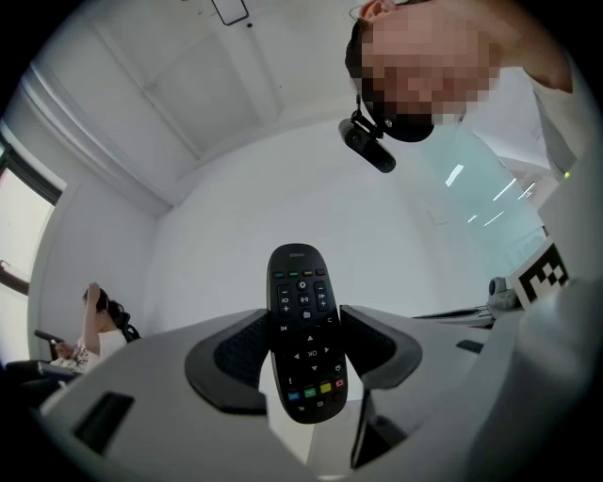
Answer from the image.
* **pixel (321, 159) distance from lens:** 847 mm.
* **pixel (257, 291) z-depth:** 610 mm.
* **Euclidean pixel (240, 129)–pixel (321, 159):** 1703 mm.
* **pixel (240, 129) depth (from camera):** 1663 mm.
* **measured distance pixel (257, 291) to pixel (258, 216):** 411 mm.
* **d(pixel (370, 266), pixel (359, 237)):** 136 mm.
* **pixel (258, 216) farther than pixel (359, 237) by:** 185 mm.
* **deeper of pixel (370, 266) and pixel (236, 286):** Pixel (236, 286).
